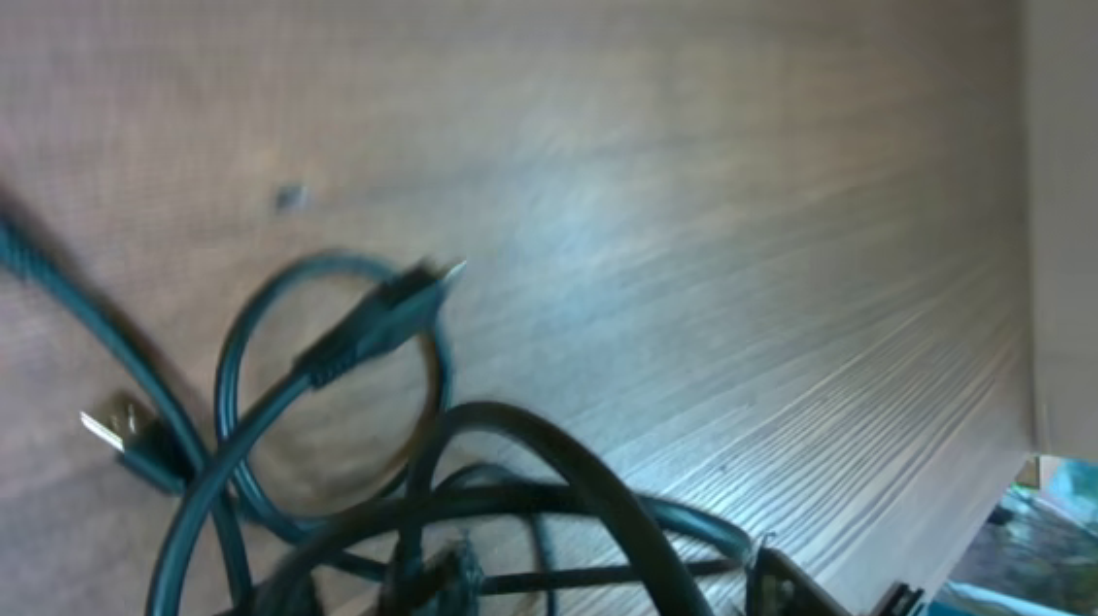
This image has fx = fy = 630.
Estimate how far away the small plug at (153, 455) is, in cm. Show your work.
True size ~ 3.2 cm
Endpoints: (102, 404), (186, 488)
Size in pixels = sqrt((186 - 102)**2 + (488 - 404)**2) = 119 px
Distance = focal length * true size / size in pixels = 630 * 3.2 / 119 = 16.9 cm
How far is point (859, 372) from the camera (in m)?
0.464
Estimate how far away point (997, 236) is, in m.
0.643
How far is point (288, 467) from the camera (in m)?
0.207
